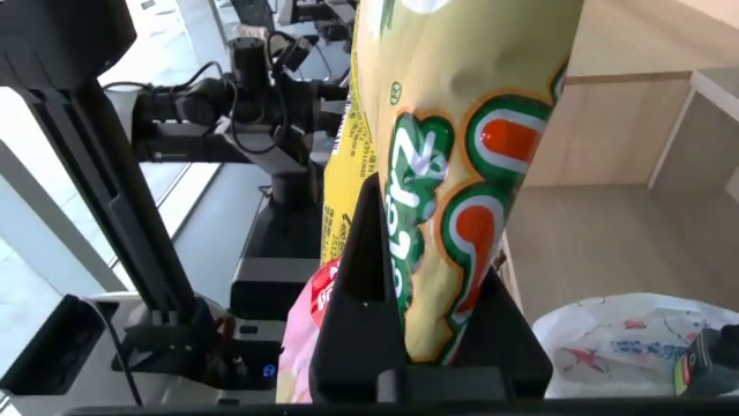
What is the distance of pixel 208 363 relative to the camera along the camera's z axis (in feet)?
1.60

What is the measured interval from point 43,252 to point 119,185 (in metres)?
1.70

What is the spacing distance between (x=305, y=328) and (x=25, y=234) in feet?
6.23

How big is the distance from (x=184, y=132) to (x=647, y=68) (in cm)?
82.7

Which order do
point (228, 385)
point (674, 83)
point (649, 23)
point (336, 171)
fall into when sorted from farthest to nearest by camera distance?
1. point (649, 23)
2. point (674, 83)
3. point (228, 385)
4. point (336, 171)

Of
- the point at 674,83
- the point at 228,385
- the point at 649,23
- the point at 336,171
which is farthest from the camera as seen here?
the point at 649,23

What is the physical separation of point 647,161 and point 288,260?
0.74 metres

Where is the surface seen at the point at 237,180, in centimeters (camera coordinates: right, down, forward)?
(-80.3, -17.2, 232.5)

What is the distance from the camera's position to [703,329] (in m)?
0.46

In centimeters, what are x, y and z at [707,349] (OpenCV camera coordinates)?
(39.4, 16.3, 43.7)

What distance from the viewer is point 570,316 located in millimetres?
497

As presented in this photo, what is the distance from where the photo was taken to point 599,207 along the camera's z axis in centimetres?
77.4

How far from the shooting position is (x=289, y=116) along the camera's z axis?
1.978 ft

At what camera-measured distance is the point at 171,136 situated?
2.102ft

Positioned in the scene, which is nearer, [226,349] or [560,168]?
[226,349]

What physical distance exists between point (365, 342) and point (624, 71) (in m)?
0.82

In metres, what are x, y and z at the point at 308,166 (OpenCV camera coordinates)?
(-0.106, -0.075, 0.678)

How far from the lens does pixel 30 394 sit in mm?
438

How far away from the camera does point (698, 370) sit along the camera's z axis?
444mm

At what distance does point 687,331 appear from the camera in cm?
50.2

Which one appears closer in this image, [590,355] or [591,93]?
[590,355]

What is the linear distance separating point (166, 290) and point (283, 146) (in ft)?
1.01

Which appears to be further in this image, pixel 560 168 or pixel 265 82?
pixel 560 168
